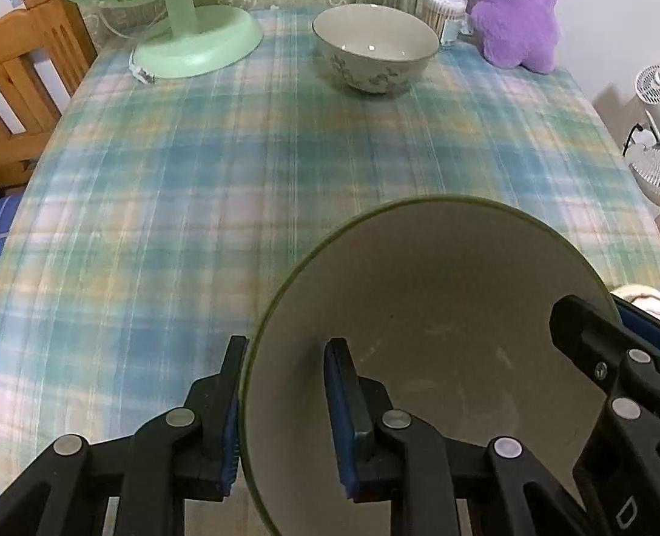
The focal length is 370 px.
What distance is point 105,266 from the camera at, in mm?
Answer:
The camera is 259 mm from point 105,266.
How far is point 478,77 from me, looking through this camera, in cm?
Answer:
Approximately 39.5 cm.
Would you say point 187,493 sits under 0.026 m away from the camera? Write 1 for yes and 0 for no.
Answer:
0
